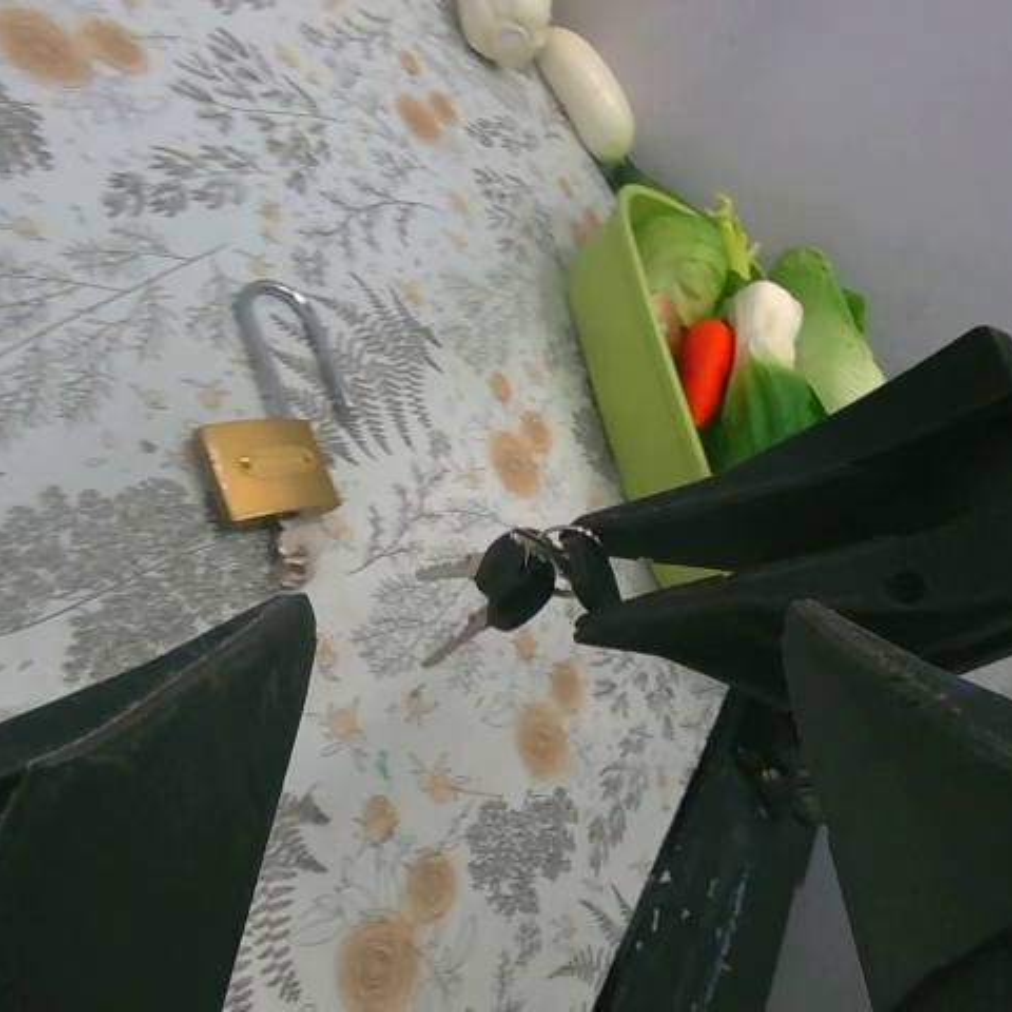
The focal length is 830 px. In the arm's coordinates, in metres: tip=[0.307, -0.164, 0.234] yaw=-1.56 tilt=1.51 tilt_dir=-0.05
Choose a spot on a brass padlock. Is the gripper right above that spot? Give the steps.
Brass padlock: pixel (266, 469)
Spot straight below the gripper: (74, 820)
Gap right in the image ≈ 0.025 m
Gap up in the image ≈ 0.150 m
Image right, in the arm's axes = (cos(yaw), sin(yaw)) = (cos(-1.56), sin(-1.56)) = (0.011, -1.000)
Image up, in the arm's axes = (-sin(yaw), cos(yaw)) = (1.000, 0.011)
Move = gap right × image right + gap up × image up = 0.025 × (0.011, -1.000) + 0.150 × (1.000, 0.011) = (0.150, -0.023) m
Goal = tip + move = (0.307, -0.164) + (0.150, -0.023) = (0.457, -0.187) m
Distance to move = √(0.150² + (-0.023)²) = 0.152 m
Lined up (within 0.02 m)? 0.152 ≥ 0.02, so no
